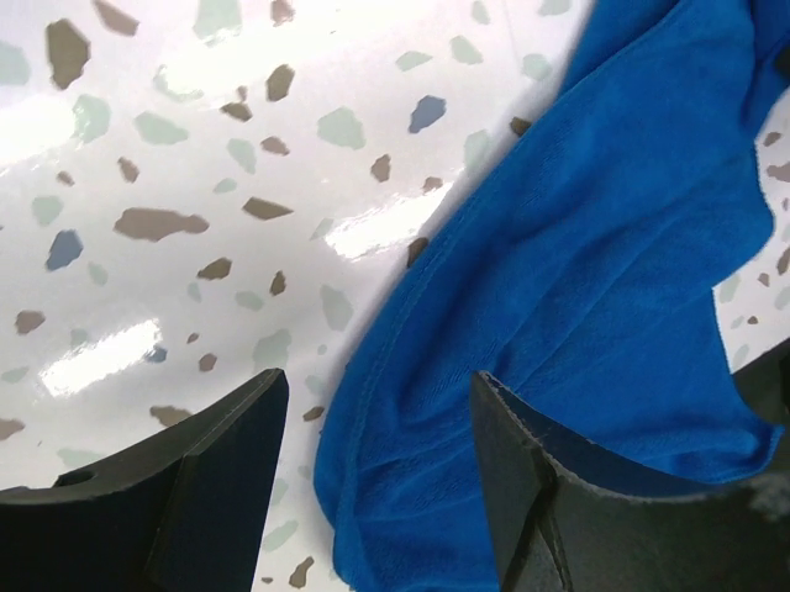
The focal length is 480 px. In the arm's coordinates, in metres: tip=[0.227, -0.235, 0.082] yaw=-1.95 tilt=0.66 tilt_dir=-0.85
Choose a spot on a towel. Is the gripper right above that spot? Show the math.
Towel: at (565, 283)
Going straight down, the gripper lands at: (329, 315)
Gap right in the picture ≈ 0.113 m
Gap up in the picture ≈ 0.010 m
Picture right, in the arm's axes = (cos(yaw), sin(yaw)) = (cos(-1.95), sin(-1.95)) = (-0.370, -0.929)
Picture up, in the arm's axes = (-sin(yaw), cos(yaw)) = (0.929, -0.370)
Move = gap right × picture right + gap up × picture up = 0.113 × (-0.370, -0.929) + 0.010 × (0.929, -0.370) = (-0.033, -0.109) m
New position = tip + move = (0.227, -0.235) + (-0.033, -0.109) = (0.194, -0.344) m
Length of the move = √((-0.033)² + (-0.109)²) = 0.114 m
Lined up (within 0.02 m)? 0.114 ≥ 0.02, so no
